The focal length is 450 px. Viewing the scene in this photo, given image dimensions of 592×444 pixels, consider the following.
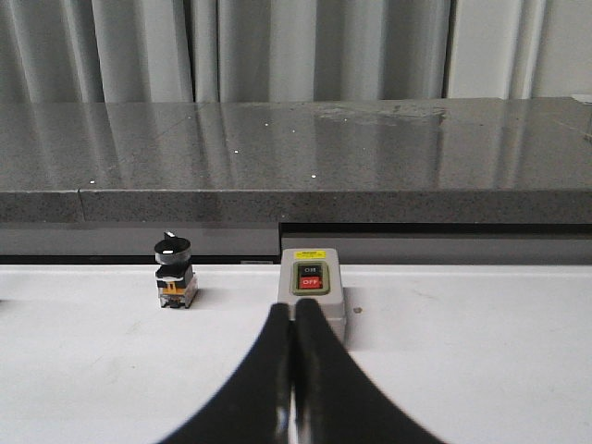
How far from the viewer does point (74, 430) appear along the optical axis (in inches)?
12.90

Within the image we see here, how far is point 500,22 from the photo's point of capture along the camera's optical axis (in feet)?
3.317

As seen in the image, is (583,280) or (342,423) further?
(583,280)

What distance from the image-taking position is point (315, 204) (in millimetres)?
501

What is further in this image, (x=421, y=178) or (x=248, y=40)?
(x=248, y=40)

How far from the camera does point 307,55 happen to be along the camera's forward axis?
1.089m

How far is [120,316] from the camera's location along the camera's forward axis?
451 millimetres

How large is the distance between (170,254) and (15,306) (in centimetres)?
18.2

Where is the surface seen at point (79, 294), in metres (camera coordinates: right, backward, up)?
(-0.229, -0.491, -0.089)

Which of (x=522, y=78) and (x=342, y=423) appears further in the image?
(x=522, y=78)

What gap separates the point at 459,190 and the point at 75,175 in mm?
453

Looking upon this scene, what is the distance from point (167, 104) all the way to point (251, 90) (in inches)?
8.09

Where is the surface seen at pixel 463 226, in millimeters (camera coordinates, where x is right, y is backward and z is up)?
(194, -520, -17)

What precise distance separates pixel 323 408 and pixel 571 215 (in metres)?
0.512

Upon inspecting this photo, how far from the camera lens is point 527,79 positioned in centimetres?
103.8

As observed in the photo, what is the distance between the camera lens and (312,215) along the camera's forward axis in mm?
507

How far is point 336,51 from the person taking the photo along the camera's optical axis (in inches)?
44.15
